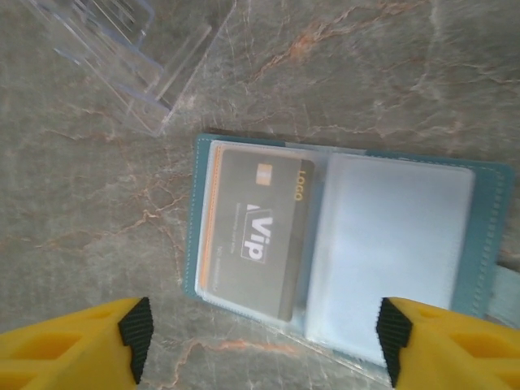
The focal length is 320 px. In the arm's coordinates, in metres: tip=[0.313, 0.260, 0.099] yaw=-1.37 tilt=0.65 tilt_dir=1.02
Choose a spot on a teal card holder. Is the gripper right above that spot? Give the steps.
Teal card holder: pixel (199, 211)
Spot straight below the gripper: (334, 260)
Gap right in the image ≈ -0.085 m
Gap up in the image ≈ 0.020 m
Image right, in the arm's axes = (cos(yaw), sin(yaw)) = (cos(-1.37), sin(-1.37)) = (0.199, -0.980)
Image up, in the arm's axes = (-sin(yaw), cos(yaw)) = (0.980, 0.199)
Move = gap right * image right + gap up * image up = -0.085 * (0.199, -0.980) + 0.020 * (0.980, 0.199) = (0.003, 0.087) m
Goal = tip + move = (0.313, 0.260) + (0.003, 0.087) = (0.316, 0.347) m
Distance to move = sqrt(0.003^2 + 0.087^2) = 0.087 m
Lined up (within 0.02 m)? 0.087 >= 0.02, so no
